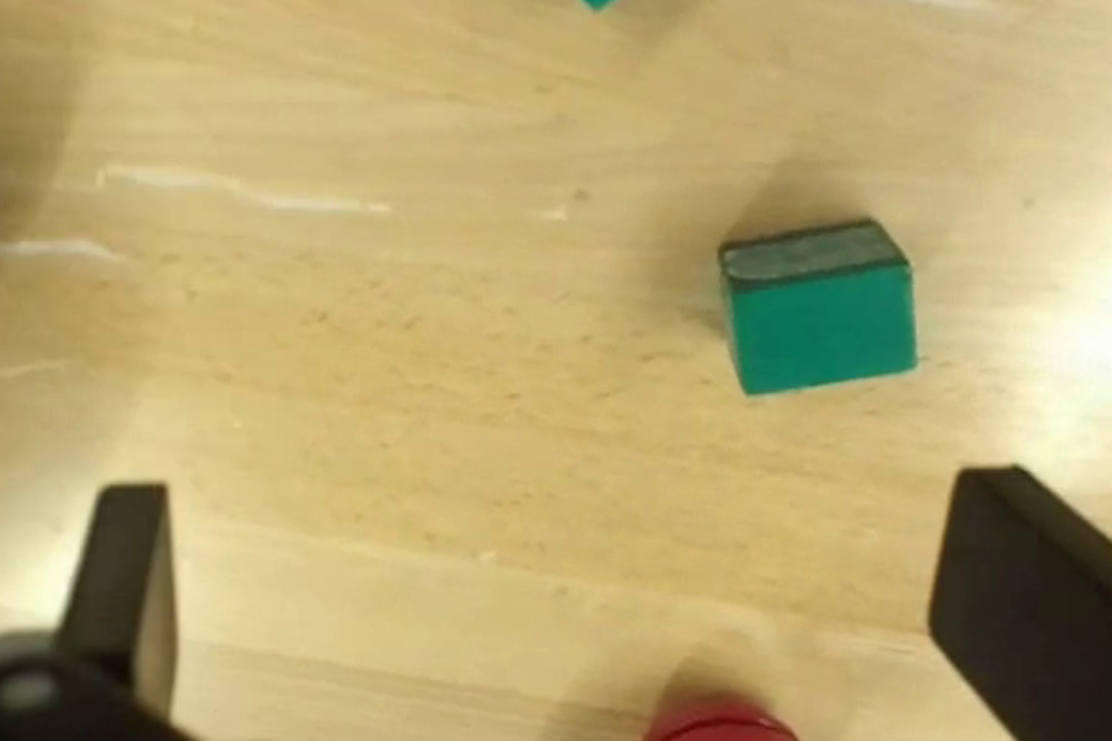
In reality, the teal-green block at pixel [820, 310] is 42 millimeters wide.
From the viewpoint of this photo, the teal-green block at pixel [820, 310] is 335 millimeters away.
